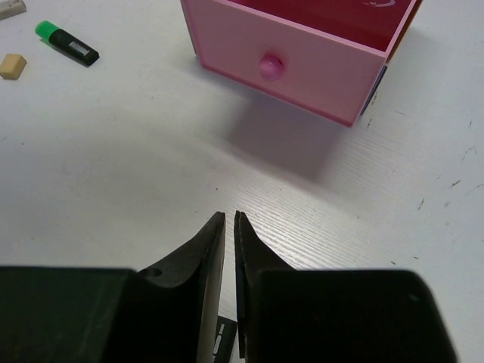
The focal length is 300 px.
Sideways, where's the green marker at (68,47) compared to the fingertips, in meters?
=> 0.233 meters to the left.
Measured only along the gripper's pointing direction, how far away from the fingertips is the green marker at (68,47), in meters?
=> 0.315 meters.
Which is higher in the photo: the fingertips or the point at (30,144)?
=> The point at (30,144).
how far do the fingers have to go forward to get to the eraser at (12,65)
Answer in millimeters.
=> 291 millimeters.
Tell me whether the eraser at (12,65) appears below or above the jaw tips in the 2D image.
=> Above.
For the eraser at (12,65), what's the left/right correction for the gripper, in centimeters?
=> 30.5 centimeters to the left.
